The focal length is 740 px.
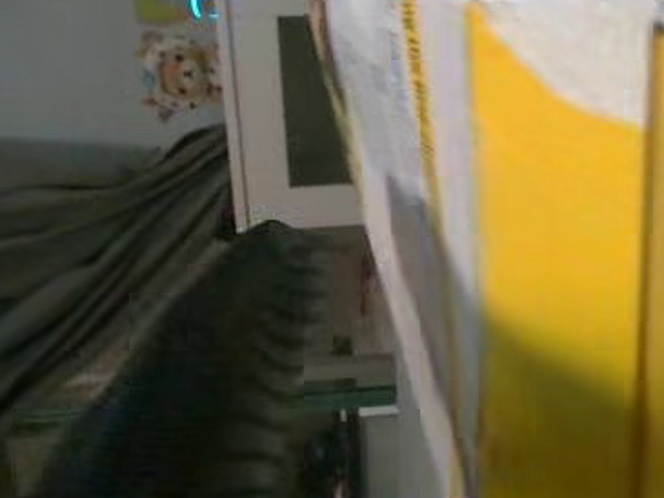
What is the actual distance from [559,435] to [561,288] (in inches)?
0.62

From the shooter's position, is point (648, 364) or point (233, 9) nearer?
point (648, 364)

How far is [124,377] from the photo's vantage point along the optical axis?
0.252ft

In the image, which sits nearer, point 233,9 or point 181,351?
point 181,351

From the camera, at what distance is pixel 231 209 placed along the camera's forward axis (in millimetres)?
1330

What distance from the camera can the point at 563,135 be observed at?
6.2 cm

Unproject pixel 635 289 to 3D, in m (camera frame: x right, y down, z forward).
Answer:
(0.027, 0.004, 0.062)

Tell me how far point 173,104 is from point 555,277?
46.28 inches

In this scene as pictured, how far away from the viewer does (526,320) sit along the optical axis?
0.232 feet

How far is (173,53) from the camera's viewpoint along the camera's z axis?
3.794 ft

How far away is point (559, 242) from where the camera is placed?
0.216ft

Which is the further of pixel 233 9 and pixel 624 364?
pixel 233 9

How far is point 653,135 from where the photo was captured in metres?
0.057

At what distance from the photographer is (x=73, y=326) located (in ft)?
4.537

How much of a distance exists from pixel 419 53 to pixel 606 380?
0.143 feet

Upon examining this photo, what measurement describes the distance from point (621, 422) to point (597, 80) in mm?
32

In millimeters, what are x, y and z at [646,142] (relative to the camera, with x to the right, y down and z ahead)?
(26, -9, 57)

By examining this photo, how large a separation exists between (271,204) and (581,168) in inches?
37.75

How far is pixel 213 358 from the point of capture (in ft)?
0.266

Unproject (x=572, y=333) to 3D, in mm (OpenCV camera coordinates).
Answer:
(23, 8, 68)

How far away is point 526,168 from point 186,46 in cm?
115.7
